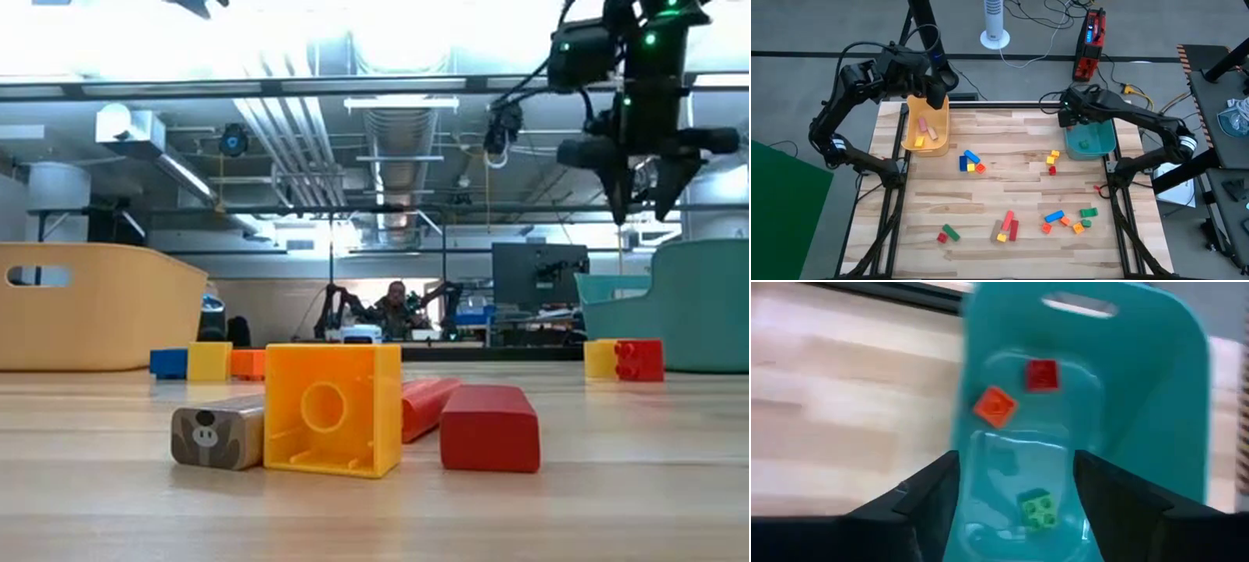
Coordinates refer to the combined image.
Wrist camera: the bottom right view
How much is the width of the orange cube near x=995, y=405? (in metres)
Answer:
0.038 metres
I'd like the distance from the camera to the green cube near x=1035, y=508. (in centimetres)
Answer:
27.3 centimetres
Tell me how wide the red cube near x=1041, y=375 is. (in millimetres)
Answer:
34 millimetres
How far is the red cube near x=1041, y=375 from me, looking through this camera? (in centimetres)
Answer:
27.2 centimetres
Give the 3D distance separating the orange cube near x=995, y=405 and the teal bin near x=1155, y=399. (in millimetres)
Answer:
152 millimetres
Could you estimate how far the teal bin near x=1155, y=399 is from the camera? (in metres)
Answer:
0.229 metres
